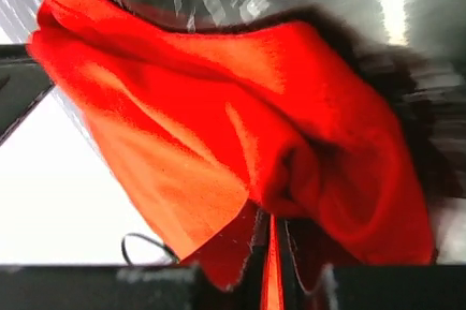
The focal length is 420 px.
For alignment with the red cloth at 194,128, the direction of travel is left.
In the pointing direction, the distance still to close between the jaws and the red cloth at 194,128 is 0.5 inches.
